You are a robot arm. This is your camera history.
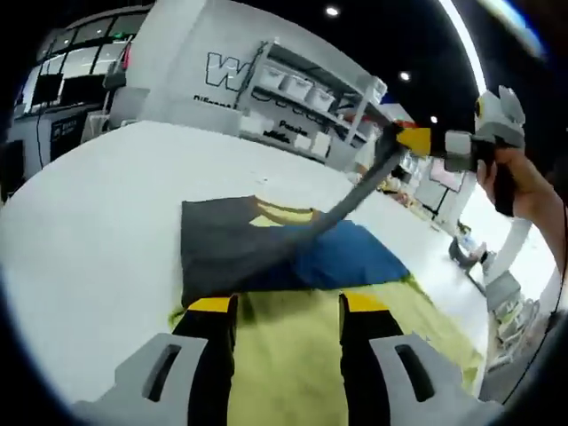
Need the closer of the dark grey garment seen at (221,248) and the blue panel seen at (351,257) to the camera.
The dark grey garment.
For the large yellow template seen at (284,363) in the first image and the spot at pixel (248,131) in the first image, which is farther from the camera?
The spot at pixel (248,131) in the first image.
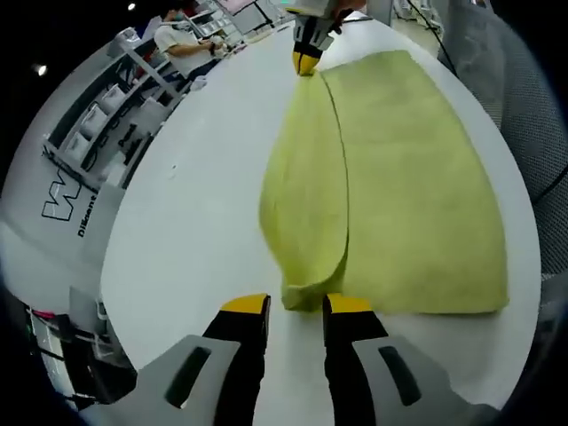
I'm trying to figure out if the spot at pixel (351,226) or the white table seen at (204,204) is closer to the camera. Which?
The spot at pixel (351,226).
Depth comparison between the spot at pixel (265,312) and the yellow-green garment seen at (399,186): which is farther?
The yellow-green garment seen at (399,186).
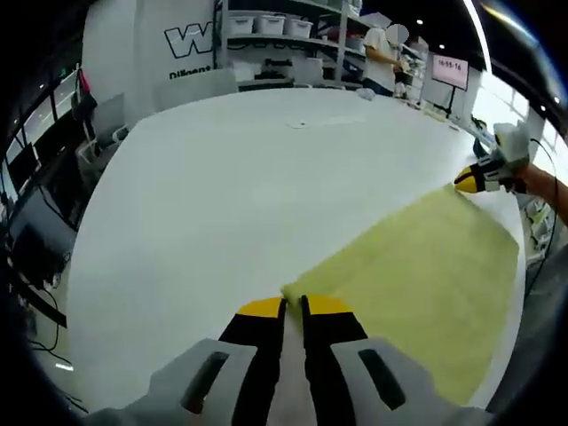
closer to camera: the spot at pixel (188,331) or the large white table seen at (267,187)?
The spot at pixel (188,331).
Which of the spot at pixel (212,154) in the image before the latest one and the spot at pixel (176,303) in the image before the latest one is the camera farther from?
The spot at pixel (212,154) in the image before the latest one.
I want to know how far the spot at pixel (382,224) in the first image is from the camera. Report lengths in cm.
Approx. 48.8 centimetres.
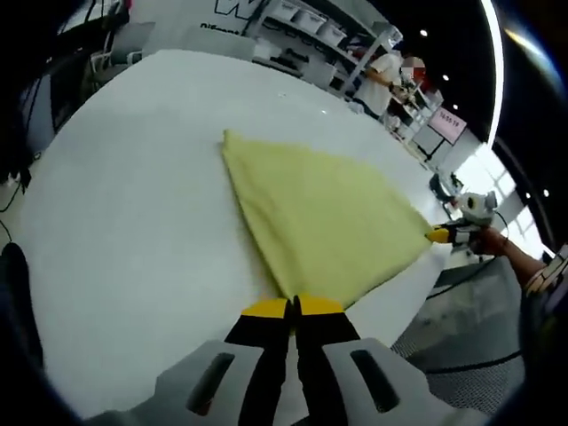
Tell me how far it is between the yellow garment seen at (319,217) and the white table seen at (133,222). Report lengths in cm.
Approx. 17.1 centimetres.
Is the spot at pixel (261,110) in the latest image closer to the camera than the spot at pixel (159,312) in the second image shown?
No.
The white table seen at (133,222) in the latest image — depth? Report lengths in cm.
Approx. 10.7 centimetres.
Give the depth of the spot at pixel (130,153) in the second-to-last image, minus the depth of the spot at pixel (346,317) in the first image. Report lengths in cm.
24.0 centimetres.
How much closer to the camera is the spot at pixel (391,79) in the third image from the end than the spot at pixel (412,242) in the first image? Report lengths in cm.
27.9 centimetres.
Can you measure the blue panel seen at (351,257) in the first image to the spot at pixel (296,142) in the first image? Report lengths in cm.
Approx. 226.7 centimetres.
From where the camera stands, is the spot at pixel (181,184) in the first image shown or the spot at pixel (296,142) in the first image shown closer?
The spot at pixel (181,184) in the first image shown.
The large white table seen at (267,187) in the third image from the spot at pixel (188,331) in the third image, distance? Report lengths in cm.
Approx. 17.7 centimetres.
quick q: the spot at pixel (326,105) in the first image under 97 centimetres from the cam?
No.
